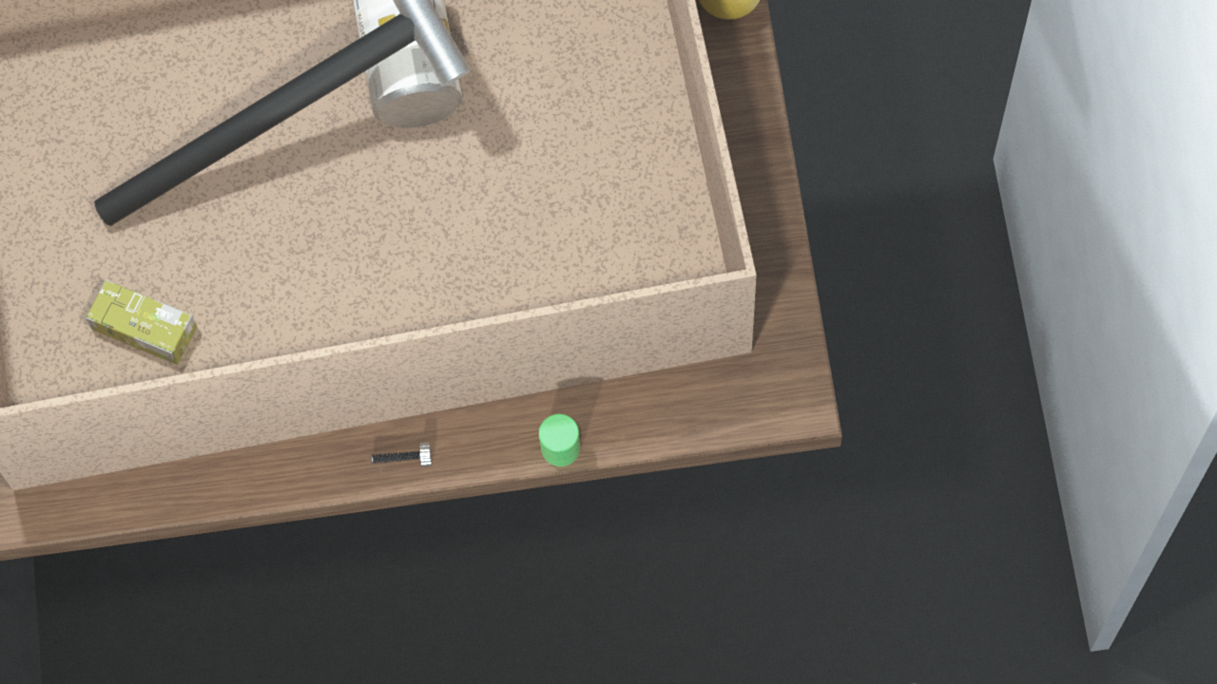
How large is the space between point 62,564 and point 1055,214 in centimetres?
113.0

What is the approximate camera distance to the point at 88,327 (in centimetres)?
238.8

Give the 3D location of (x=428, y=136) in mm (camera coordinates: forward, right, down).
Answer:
(2439, -149, -171)

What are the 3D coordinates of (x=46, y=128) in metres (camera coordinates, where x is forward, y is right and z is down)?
(2.450, -0.468, -0.178)

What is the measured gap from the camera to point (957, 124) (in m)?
3.346

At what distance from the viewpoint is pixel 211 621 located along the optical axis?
3.167m

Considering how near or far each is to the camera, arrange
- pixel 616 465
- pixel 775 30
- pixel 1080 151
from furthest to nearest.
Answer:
pixel 775 30 → pixel 1080 151 → pixel 616 465

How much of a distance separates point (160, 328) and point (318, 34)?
0.297m

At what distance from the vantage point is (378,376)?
7.414 ft

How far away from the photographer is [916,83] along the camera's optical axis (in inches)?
132.48

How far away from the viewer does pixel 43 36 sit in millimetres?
2479

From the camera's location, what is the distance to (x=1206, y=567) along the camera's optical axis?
3.160m

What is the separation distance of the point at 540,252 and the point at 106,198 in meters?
0.357

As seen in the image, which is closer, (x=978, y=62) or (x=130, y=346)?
(x=130, y=346)

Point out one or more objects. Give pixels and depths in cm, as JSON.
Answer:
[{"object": "cylinder", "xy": [559, 440], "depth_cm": 230.5}, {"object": "hammer", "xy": [291, 102], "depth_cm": 235.7}]

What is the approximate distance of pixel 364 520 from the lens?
320.2 centimetres

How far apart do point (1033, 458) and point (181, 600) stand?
937mm

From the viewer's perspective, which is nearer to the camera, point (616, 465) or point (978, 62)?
point (616, 465)
